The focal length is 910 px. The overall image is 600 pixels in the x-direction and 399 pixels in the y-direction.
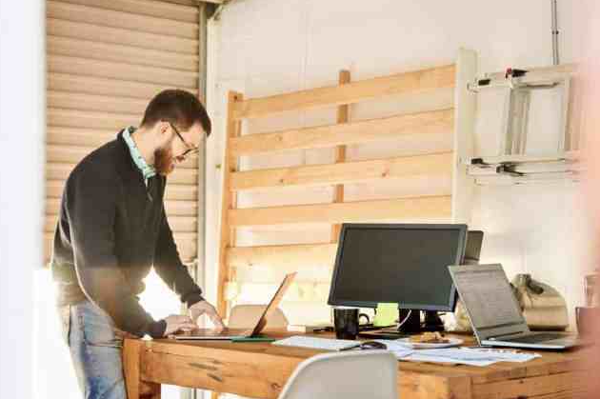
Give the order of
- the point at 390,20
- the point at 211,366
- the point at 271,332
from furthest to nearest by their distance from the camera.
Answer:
the point at 390,20
the point at 271,332
the point at 211,366

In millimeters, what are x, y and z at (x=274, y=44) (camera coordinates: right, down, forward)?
(-156, -962, 5636)

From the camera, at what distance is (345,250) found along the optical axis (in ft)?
11.2

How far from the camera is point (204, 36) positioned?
6002 millimetres

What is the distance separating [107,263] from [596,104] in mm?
2610

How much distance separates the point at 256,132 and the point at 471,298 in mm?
3053

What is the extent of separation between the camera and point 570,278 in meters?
3.92

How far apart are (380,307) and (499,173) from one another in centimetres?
105

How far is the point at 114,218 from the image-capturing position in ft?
10.2

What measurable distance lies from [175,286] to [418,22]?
6.80 ft

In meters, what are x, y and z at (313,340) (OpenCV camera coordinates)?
(0.04, 0.45, 2.89)

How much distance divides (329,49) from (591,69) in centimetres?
490

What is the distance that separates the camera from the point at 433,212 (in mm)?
4400

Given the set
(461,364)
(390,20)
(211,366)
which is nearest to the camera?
(461,364)

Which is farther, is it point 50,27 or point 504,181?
point 50,27

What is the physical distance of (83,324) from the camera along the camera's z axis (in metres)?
3.02

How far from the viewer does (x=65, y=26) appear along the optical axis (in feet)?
17.9

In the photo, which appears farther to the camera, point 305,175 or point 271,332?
point 305,175

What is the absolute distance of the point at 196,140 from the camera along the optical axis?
3435mm

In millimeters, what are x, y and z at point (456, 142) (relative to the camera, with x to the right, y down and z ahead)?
(738, -269, 4287)

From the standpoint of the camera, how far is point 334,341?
284 centimetres

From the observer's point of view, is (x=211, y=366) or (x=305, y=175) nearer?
(x=211, y=366)

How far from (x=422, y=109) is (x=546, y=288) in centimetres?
144
